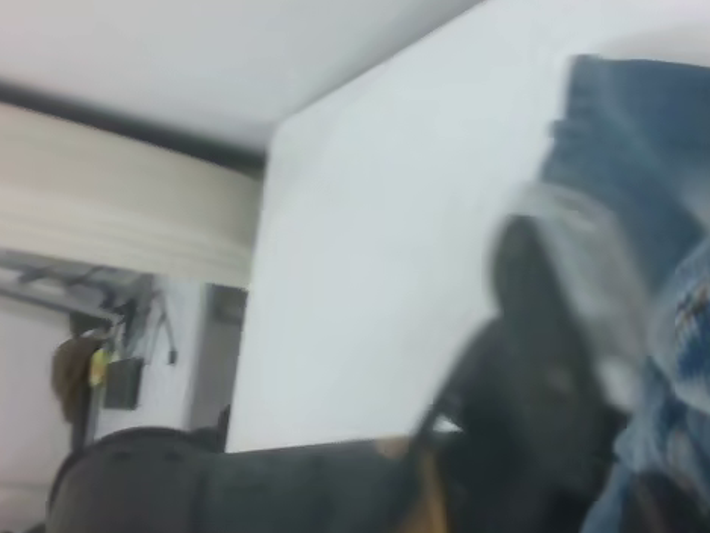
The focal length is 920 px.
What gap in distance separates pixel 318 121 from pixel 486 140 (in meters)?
0.343

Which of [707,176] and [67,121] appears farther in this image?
[67,121]

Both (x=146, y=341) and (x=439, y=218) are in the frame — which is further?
(x=146, y=341)

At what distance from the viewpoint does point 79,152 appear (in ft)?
3.461

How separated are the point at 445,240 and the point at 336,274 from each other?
0.624 feet

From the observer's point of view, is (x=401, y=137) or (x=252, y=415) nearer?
(x=401, y=137)

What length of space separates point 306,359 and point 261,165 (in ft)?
1.363

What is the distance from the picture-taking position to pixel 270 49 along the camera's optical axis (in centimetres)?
82.8

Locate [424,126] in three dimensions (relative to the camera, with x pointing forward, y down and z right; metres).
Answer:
(0.670, -0.102, 0.051)

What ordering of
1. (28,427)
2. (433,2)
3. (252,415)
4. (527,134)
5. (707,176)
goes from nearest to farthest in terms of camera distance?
(707,176), (527,134), (433,2), (252,415), (28,427)

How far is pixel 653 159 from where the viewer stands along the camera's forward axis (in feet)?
1.246

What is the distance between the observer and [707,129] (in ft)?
1.203

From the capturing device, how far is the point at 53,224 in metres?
1.045

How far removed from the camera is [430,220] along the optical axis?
2.074ft

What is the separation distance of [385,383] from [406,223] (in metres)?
0.117

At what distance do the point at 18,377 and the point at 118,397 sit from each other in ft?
1.973

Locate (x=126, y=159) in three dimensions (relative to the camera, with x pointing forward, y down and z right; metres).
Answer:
(1.075, -0.123, -0.263)

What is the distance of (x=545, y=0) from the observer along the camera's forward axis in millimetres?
545

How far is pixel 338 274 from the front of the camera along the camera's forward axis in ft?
2.541

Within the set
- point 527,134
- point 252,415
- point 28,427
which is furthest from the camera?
point 28,427

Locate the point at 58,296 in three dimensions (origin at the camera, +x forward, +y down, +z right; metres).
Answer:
(2.407, 0.077, -0.765)

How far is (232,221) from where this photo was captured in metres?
1.116

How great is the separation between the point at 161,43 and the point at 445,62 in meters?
0.315
